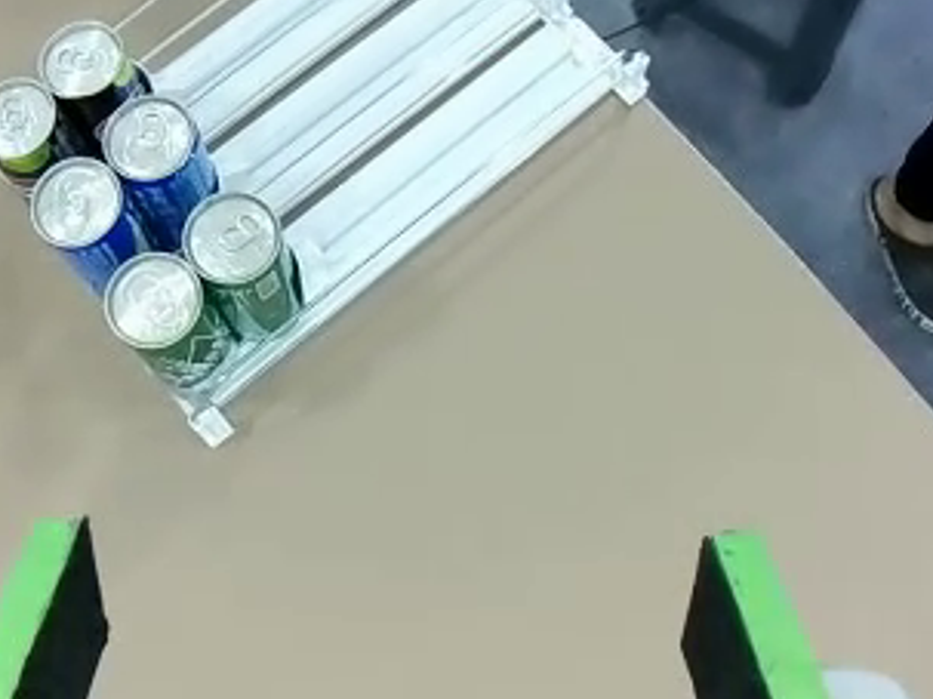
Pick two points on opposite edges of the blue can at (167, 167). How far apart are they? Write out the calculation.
Actual span ≈ 4.8 cm
Endpoints: (126, 190), (205, 148)
Apparent span = √((205 − 126)² + (190 − 148)²) = 89 px
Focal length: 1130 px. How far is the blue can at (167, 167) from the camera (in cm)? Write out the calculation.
Distance from the camera = focal length × actual span / apparent span = 1130 × 4.8 / 89 = 60.9 cm
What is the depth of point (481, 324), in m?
0.704
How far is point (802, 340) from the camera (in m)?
0.694
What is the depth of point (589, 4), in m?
1.775
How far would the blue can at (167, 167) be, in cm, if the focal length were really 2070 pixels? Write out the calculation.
Distance from the camera = focal length × actual span / apparent span = 2070 × 4.8 / 89 = 111.6 cm
